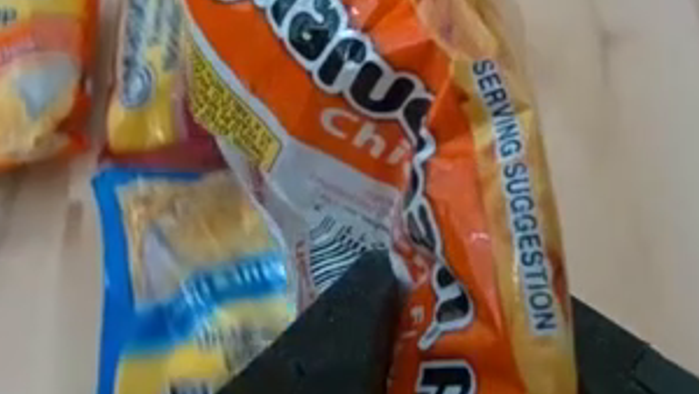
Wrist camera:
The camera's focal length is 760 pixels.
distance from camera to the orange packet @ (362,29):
0.086 metres
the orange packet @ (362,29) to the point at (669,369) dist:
0.048 metres
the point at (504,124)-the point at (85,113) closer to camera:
the point at (504,124)
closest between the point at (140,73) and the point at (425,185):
the point at (425,185)
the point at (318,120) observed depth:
0.095 metres
